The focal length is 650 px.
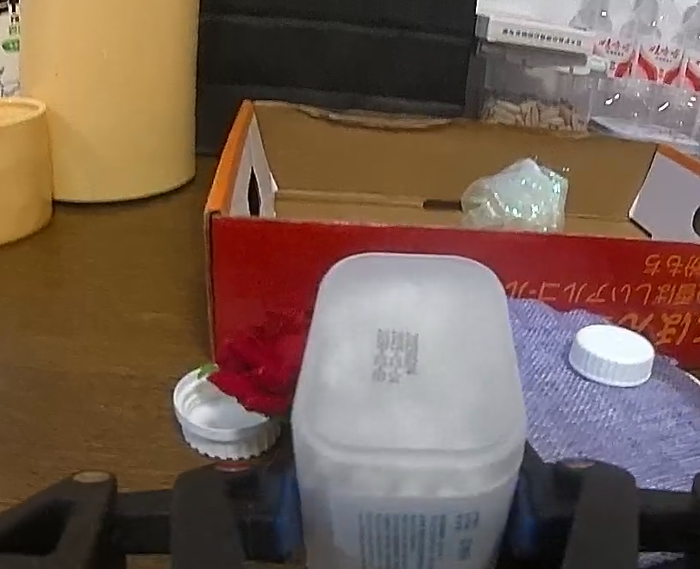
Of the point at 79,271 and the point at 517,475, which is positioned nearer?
the point at 517,475

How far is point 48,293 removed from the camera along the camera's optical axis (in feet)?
1.045

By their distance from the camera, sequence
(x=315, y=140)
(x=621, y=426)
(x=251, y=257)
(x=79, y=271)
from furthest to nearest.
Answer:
1. (x=315, y=140)
2. (x=79, y=271)
3. (x=251, y=257)
4. (x=621, y=426)

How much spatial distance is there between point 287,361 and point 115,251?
0.219 metres

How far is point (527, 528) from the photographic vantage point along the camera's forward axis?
3.94 inches

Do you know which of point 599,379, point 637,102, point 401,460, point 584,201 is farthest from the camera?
point 637,102

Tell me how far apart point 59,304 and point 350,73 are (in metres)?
0.346

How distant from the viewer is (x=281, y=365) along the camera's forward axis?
194mm

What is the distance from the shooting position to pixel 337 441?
0.101m

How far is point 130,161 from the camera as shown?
1.417 ft

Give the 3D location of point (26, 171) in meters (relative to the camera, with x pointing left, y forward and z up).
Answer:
(0.206, 0.367, 0.070)

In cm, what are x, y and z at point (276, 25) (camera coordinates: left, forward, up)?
(6.8, 53.4, 22.7)

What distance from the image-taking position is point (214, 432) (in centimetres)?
21.4

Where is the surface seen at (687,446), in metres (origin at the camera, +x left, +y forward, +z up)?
(-0.099, 0.168, -0.049)

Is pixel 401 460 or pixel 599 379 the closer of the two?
pixel 401 460

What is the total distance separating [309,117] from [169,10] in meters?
0.128

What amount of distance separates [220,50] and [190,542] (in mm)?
530

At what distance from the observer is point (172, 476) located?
0.695ft

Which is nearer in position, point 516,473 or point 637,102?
point 516,473

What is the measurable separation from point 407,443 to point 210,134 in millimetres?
515

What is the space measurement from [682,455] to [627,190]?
37.3cm

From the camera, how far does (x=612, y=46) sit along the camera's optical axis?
0.600 metres

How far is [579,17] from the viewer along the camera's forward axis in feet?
2.055
